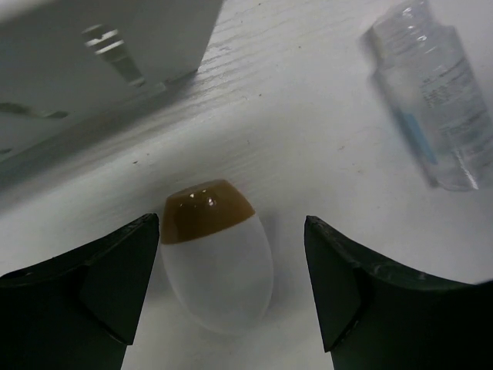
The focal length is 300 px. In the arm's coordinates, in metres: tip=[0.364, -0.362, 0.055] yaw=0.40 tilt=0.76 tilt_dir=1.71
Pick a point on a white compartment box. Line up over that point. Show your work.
White compartment box: at (79, 58)
Going straight down, the gripper lands at: (224, 214)
Gap right in the picture: about -0.046 m
Gap up in the picture: about 0.058 m
Picture right, in the arm's axes = (cos(yaw), sin(yaw)) = (cos(0.40), sin(0.40)) = (0.921, 0.389)
Picture up, in the arm's axes = (-sin(yaw), cos(yaw)) = (-0.389, 0.921)
Move = gap right * picture right + gap up * picture up = -0.046 * (0.921, 0.389) + 0.058 * (-0.389, 0.921) = (-0.065, 0.036) m
Goal = tip + move = (0.364, -0.362) + (-0.065, 0.036) = (0.299, -0.326) m
Length of the move = sqrt((-0.065)^2 + 0.036^2) = 0.074 m
Already lined up (within 0.02 m)? 0.074 >= 0.02, so no
